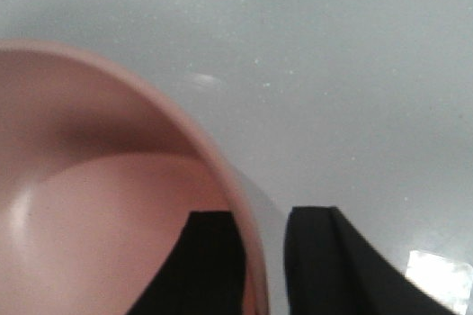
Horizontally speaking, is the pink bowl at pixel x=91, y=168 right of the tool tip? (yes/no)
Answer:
no
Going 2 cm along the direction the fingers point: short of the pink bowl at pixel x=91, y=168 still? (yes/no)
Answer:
yes
